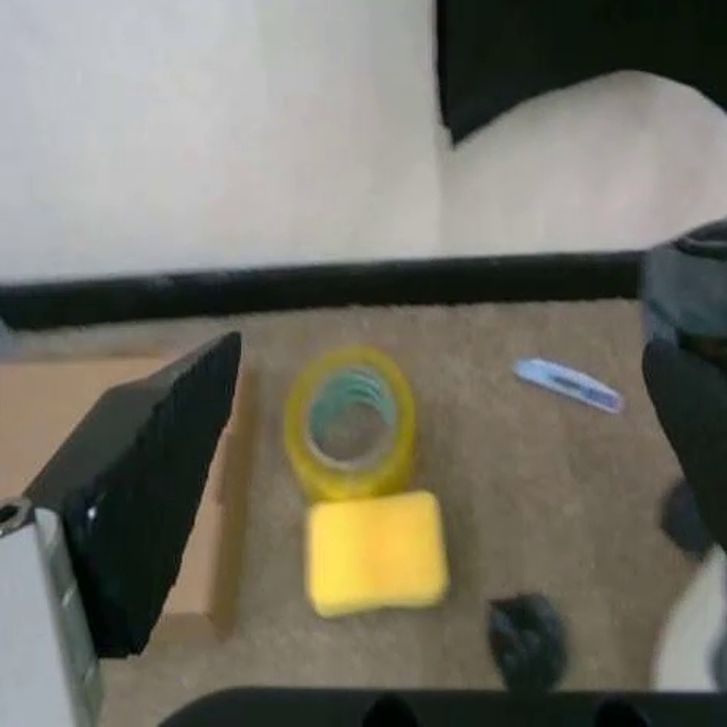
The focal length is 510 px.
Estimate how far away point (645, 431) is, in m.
0.511
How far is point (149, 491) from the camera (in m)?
0.088
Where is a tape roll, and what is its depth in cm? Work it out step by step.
Position in the image: (354, 379)
Endpoints: (284, 423), (415, 423)
Span in pixels = 415 - 284 = 131 px
Real span: about 12.0 cm
Depth = focal length * real span / span in pixels = 510 * 12.0 / 131 = 46.7 cm
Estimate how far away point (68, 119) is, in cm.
43.4
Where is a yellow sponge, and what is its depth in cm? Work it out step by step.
Position in the image: (377, 549)
Endpoints: (308, 561), (444, 546)
Span in pixels = sqrt((444 - 308)^2 + (561 - 546)^2) = 137 px
Real span: about 11.4 cm
Depth = focal length * real span / span in pixels = 510 * 11.4 / 137 = 42.4 cm
